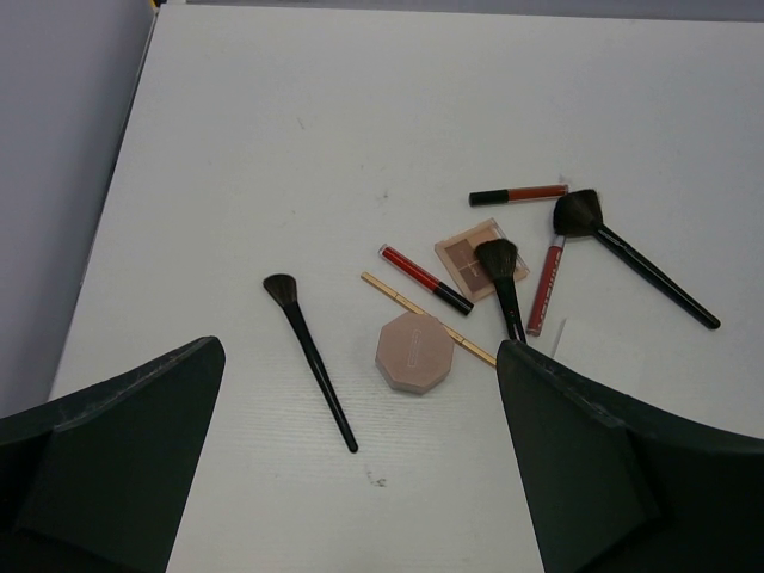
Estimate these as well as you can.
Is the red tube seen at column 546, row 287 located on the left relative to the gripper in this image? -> no
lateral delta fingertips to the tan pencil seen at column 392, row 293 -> right by 1.8 cm
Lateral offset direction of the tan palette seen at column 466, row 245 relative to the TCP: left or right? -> right
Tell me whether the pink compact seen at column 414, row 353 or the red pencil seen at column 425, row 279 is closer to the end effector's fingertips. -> the pink compact
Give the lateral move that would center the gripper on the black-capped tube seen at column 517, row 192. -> right by 14.6 cm
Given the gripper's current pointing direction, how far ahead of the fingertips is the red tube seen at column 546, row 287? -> 19.8 cm
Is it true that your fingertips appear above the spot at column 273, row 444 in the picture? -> yes
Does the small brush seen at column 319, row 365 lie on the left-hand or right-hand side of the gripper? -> left
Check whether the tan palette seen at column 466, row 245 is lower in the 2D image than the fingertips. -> no
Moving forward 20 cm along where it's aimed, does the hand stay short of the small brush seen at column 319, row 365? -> no
